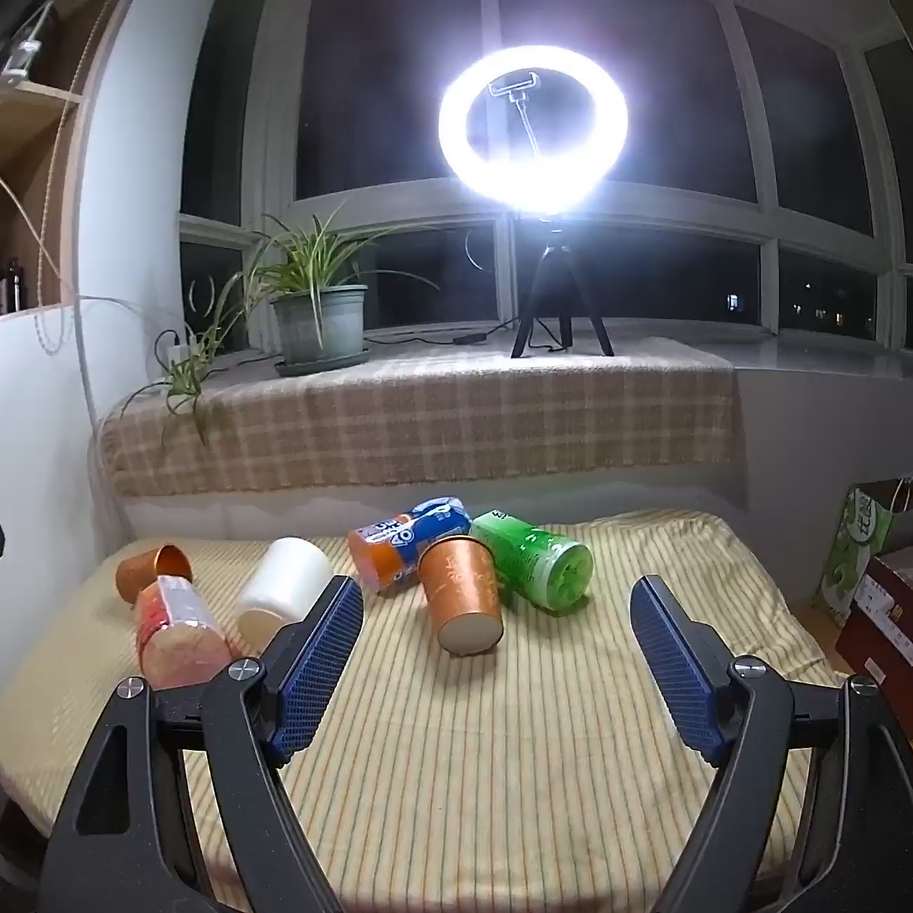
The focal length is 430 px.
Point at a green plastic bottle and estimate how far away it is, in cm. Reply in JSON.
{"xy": [550, 569], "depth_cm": 34.7}
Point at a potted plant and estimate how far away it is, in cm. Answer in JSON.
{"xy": [316, 293], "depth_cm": 48.2}
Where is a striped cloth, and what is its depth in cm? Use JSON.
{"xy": [531, 774], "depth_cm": 22.0}
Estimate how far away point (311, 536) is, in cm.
53.8
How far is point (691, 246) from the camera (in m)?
1.14
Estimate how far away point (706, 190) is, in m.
1.06
